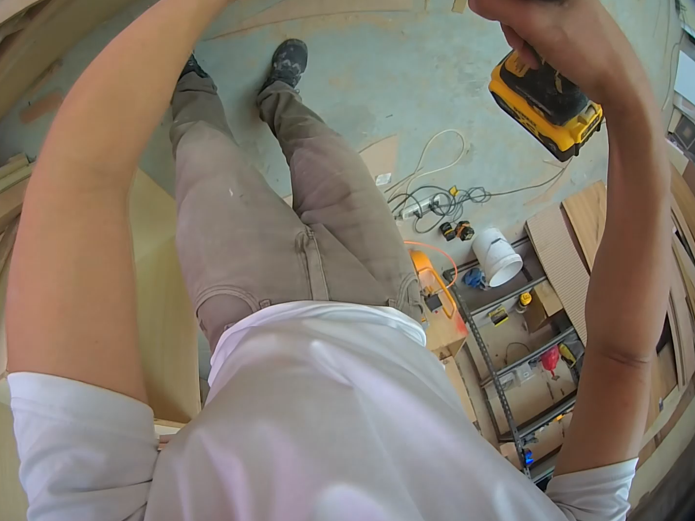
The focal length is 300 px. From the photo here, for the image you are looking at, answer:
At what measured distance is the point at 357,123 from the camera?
109.8 cm

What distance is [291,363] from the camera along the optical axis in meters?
0.257

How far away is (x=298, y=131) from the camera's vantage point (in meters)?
0.662

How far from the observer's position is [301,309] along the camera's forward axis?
39.4 centimetres

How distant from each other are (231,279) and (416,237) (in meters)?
1.496

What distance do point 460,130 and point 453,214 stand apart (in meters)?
0.555

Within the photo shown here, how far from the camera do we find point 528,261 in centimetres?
227.0

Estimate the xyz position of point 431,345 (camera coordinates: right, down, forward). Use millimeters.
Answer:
(500, 491, 1655)

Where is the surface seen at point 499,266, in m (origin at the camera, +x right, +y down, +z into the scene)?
(0.986, 0.048, 1.751)

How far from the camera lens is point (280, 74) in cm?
77.0

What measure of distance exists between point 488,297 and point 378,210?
228.4cm

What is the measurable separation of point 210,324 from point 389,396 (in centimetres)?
29.8

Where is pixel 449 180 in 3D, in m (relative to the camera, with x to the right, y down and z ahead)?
(0.551, -0.415, 1.484)

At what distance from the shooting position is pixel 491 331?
7.152ft

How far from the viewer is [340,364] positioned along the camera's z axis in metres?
0.257

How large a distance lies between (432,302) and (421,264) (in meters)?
0.234

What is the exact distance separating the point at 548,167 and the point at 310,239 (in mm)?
1984

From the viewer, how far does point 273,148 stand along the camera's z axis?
105.5cm
